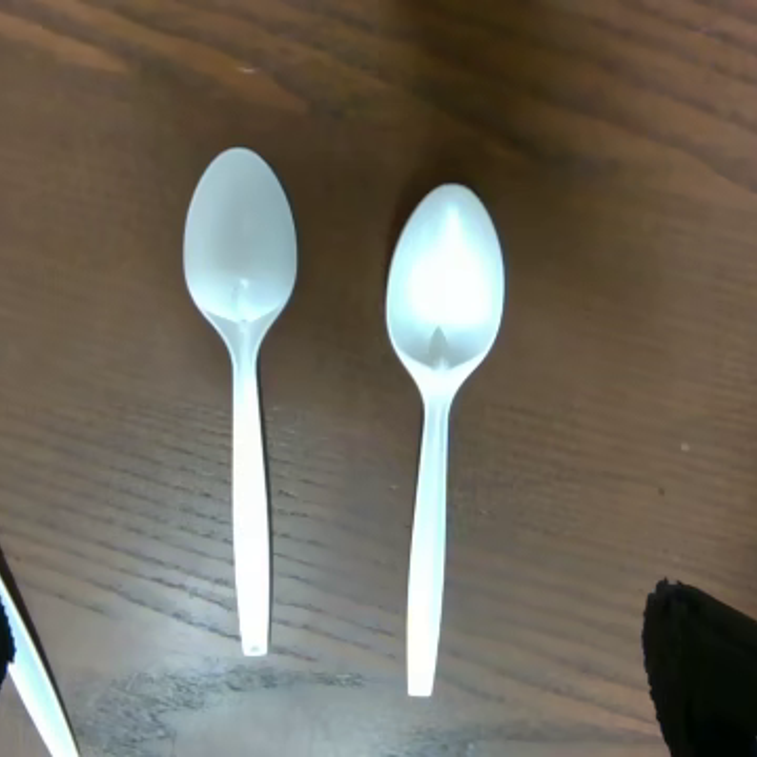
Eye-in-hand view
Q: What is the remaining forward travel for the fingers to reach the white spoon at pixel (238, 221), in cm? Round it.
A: 15 cm along the approach axis.
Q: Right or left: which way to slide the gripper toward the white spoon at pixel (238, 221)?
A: Left.
